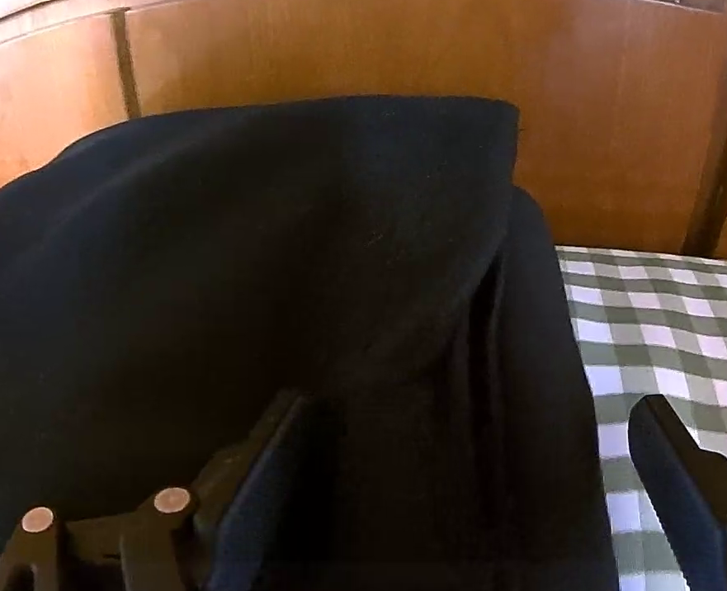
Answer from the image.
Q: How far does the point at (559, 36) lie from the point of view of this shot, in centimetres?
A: 22 cm
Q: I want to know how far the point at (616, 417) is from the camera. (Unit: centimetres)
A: 18 cm
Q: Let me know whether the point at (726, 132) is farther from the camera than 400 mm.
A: no
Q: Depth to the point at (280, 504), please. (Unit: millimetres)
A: 97 mm
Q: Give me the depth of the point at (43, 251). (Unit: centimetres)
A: 18 cm
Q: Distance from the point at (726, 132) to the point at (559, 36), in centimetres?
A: 12 cm
